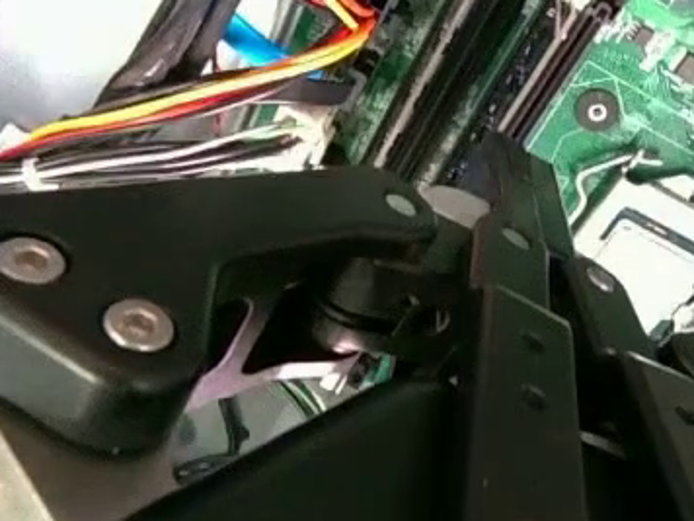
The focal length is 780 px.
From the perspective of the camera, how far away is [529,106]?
19.4 cm

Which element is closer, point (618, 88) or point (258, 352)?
point (258, 352)

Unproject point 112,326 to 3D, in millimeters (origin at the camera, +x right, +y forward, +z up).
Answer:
(-22, 76, -6)

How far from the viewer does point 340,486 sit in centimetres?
7.3

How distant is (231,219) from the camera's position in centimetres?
9.8

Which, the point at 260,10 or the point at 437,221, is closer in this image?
the point at 437,221

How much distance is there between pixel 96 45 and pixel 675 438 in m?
0.209

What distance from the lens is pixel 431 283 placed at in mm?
115

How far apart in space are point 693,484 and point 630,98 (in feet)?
0.445

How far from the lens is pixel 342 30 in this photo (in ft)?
0.563

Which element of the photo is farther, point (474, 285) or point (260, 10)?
point (260, 10)

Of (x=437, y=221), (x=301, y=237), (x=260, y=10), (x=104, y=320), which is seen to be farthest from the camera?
(x=260, y=10)

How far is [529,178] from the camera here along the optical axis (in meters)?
0.152

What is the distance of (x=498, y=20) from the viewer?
18.1cm

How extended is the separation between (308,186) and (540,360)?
0.042 m

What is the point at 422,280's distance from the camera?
0.114 meters

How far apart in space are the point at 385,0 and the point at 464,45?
0.075 feet

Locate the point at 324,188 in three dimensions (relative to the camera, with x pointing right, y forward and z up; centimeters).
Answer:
(-0.3, 11.3, 1.0)

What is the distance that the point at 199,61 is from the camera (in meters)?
0.165

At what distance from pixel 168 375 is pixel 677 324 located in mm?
187

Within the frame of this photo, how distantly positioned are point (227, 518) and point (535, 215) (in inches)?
3.59

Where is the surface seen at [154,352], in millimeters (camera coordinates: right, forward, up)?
(-18, 76, -9)

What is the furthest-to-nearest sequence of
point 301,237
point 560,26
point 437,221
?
point 560,26 → point 437,221 → point 301,237
